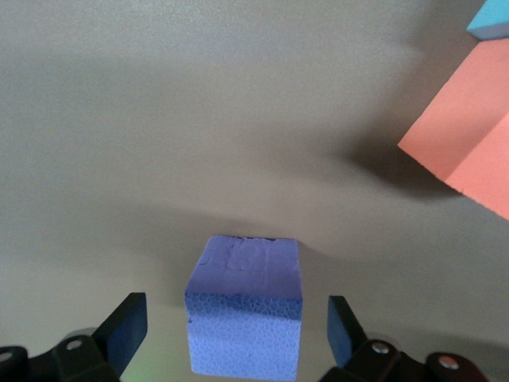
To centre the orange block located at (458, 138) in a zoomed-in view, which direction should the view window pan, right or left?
right

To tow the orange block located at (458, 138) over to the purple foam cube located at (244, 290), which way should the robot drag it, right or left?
left

